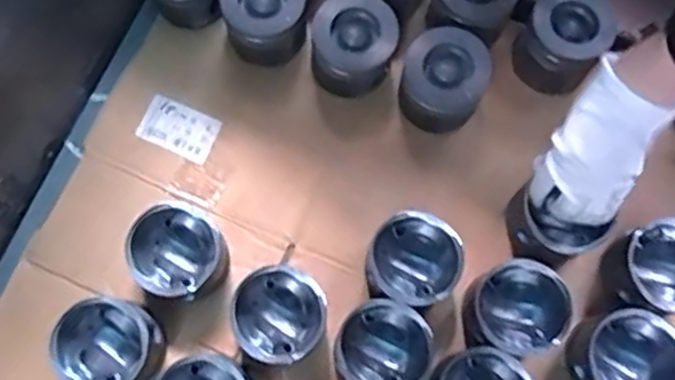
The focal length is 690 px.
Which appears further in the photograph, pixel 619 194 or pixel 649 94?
pixel 619 194

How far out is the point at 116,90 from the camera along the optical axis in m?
0.731

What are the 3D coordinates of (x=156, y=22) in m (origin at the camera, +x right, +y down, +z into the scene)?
(-0.198, -0.184, 0.754)

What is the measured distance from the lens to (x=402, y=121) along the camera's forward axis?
28.82 inches

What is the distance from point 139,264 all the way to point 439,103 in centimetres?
32.0

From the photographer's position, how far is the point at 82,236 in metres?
0.700

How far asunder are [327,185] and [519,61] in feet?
0.800

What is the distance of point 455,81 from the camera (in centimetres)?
67.5

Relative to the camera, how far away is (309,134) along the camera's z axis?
73.0 centimetres

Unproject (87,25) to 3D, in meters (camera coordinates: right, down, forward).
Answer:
(-0.245, -0.161, 0.675)

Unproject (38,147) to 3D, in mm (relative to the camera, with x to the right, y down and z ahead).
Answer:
(-298, -43, 687)

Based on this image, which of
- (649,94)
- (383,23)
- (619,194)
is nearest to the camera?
(649,94)

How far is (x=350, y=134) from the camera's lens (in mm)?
728

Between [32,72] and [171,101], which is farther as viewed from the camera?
[171,101]

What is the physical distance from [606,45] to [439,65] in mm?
167

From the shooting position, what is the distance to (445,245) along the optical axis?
0.661 meters

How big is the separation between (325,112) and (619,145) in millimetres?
305

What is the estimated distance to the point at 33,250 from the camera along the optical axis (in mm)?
692

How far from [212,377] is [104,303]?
118 millimetres

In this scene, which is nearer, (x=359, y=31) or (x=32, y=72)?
(x=32, y=72)

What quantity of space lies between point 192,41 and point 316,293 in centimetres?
31.8

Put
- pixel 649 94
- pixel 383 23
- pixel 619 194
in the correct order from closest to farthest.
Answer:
pixel 649 94, pixel 619 194, pixel 383 23

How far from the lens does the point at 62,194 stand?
70.8cm
